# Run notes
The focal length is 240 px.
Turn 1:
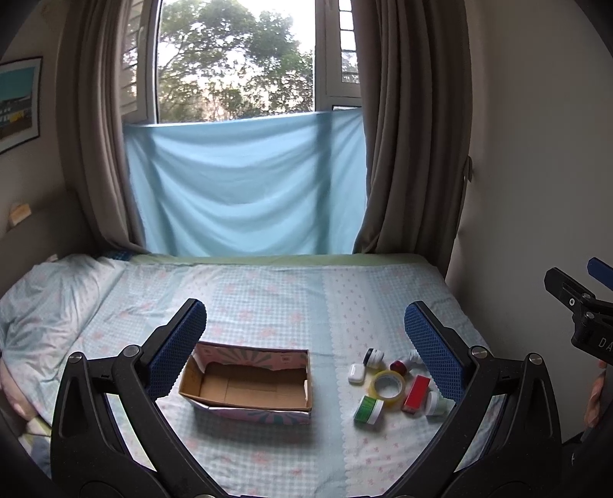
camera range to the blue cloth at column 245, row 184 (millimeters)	1109
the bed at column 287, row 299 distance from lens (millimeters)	822
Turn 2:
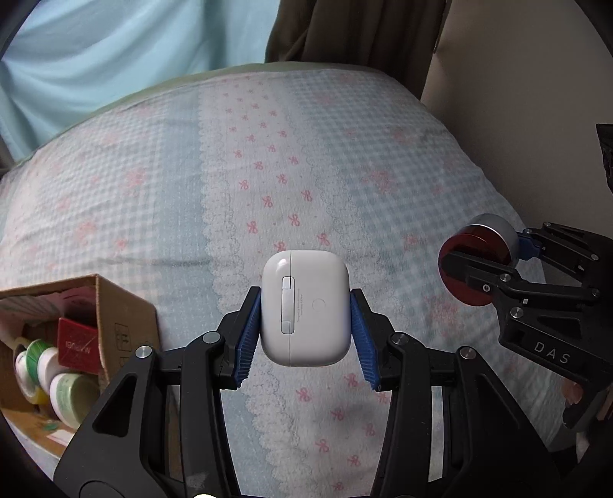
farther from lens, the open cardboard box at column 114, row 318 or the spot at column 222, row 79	spot at column 222, row 79
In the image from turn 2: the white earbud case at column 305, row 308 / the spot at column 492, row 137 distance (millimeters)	667
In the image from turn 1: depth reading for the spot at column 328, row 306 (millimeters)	788
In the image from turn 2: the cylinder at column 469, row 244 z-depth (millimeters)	119
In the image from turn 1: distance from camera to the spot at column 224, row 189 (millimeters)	1116
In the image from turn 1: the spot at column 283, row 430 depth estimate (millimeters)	418
